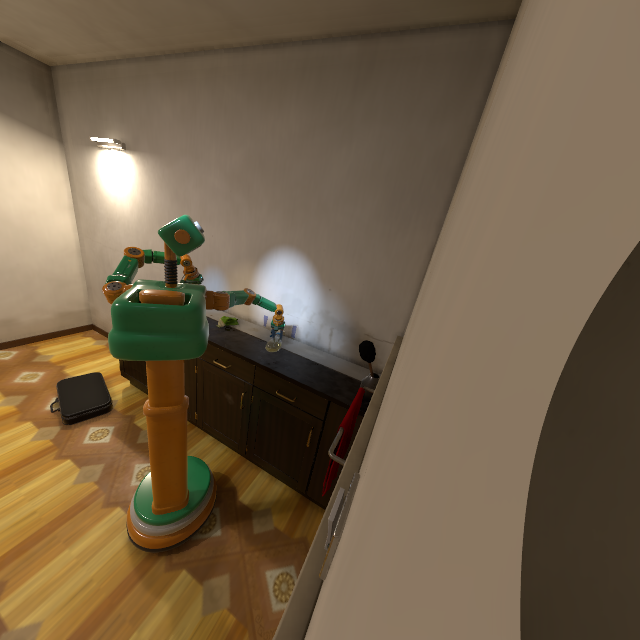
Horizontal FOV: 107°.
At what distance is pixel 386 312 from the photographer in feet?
4.298

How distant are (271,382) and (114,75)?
2.493 metres

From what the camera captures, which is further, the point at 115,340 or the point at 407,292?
the point at 407,292

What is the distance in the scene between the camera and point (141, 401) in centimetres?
197.3

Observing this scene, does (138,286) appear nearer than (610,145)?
No

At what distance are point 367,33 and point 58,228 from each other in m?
3.085

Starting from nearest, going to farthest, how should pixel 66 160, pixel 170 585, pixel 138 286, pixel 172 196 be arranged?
pixel 138 286
pixel 170 585
pixel 172 196
pixel 66 160

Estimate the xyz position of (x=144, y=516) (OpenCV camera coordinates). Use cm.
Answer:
(-83.5, 93.5, 111.3)

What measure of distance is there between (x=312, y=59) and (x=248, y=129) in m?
0.475

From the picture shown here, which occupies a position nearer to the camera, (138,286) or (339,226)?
(138,286)

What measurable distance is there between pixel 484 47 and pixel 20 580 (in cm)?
288.1

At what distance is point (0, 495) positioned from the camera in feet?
4.059

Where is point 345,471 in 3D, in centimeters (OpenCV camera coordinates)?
(5.3, 31.8, 49.0)

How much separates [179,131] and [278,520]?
2568 mm

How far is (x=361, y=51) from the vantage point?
41.92 inches

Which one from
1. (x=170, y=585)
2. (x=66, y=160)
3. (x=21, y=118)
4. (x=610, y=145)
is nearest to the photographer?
(x=610, y=145)

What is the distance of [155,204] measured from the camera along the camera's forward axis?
1859 mm

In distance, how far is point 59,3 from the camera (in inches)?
48.82

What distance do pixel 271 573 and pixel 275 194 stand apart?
203.1 centimetres

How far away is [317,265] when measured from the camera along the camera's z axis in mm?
1413

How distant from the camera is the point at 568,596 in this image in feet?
0.432

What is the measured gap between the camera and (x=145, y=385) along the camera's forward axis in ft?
6.237

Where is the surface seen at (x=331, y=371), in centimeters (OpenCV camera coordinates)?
(6.6, 29.5, 133.8)
